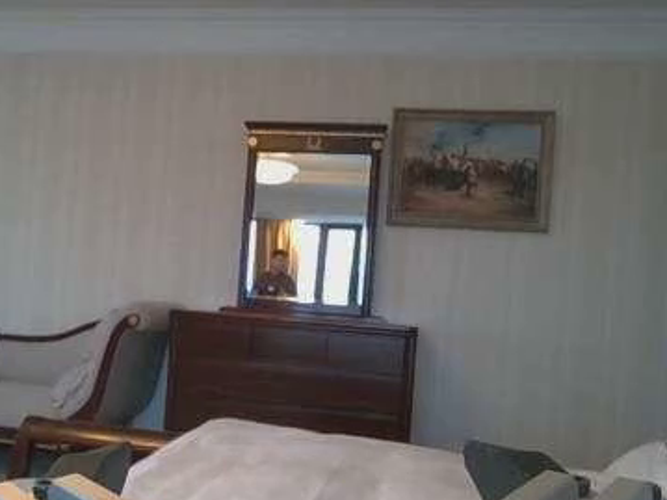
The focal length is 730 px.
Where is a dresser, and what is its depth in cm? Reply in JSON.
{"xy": [320, 372], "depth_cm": 326.1}
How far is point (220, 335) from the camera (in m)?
3.353
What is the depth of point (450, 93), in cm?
362.0
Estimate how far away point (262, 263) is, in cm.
374.5
